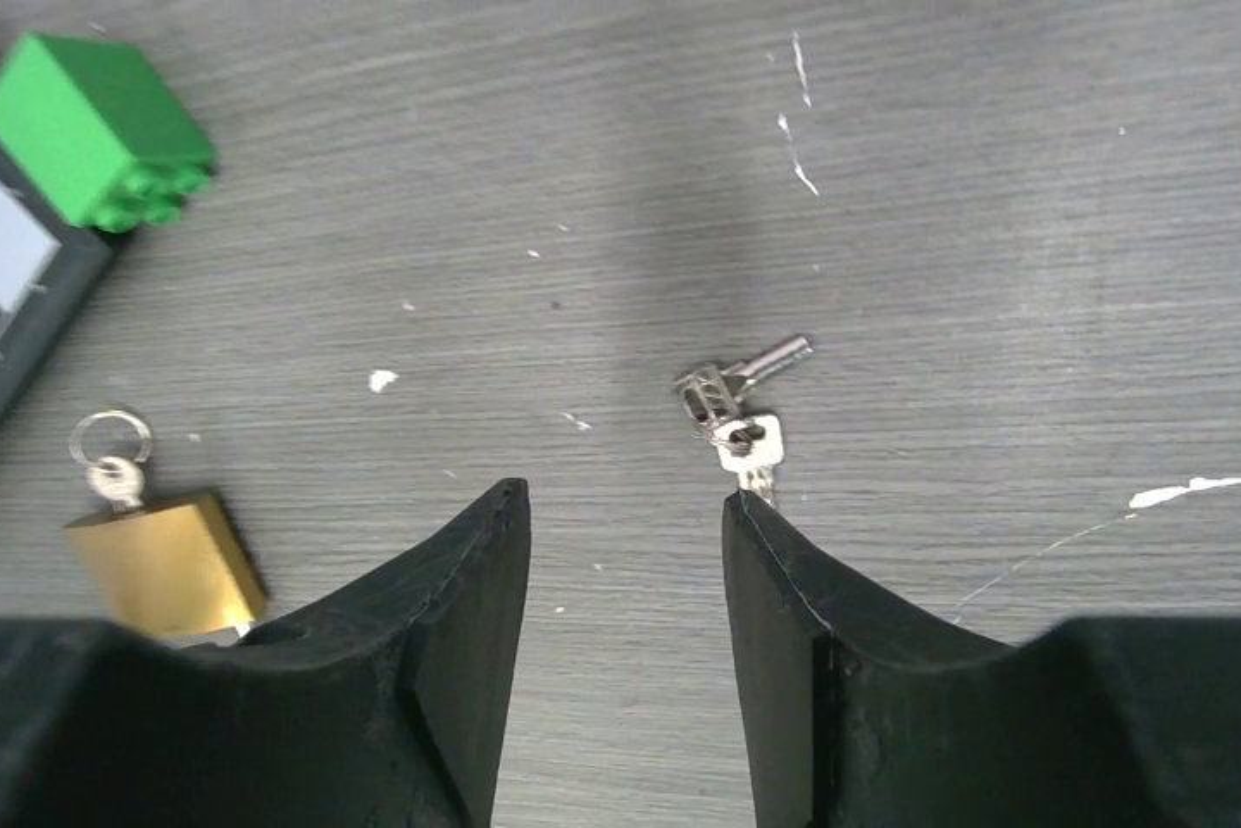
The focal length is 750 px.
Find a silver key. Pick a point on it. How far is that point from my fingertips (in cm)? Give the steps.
Where the fingertips would meet: at (624, 501), depth ≈ 14.9 cm
Silver key: at (116, 475), depth ≈ 26.8 cm
Ahead = object depth - fingertip depth = 26.8 - 14.9 = 11.9 cm
Right of the fingertips ≈ -18.7 cm
Down from the fingertips ≈ 0.4 cm
Total distance = √(ahead² + right² + down²) = √(11.9² + (-18.7)² + 0.4²) = 22.2 cm
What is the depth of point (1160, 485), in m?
0.196
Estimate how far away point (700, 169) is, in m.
0.195
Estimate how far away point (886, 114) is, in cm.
18.1
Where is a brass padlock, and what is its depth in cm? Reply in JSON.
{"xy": [161, 552], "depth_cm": 26.5}
